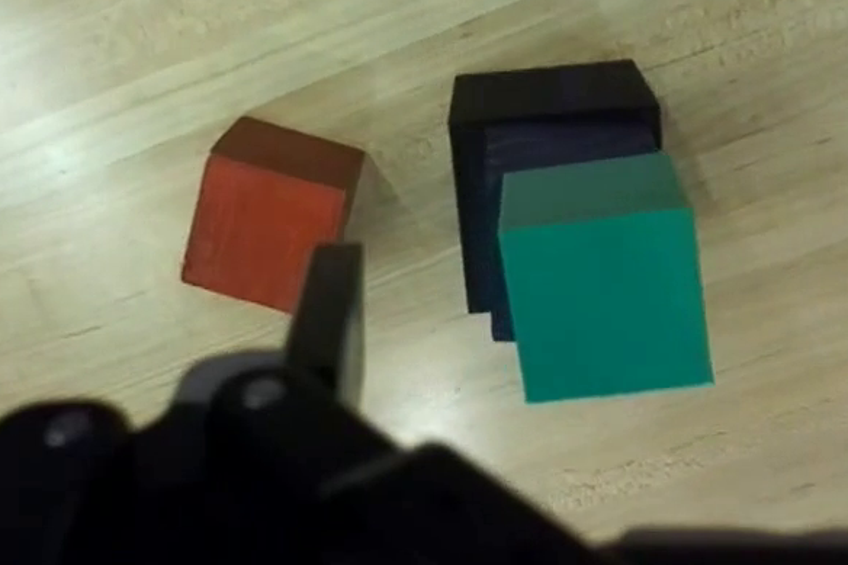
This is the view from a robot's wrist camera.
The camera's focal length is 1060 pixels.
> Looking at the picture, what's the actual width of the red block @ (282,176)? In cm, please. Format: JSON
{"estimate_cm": 5.0}
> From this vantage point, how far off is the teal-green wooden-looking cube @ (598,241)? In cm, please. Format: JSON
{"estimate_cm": 24.2}
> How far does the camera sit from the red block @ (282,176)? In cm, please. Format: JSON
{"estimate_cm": 36.0}
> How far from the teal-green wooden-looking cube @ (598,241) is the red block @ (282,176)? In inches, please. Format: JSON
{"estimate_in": 5.9}
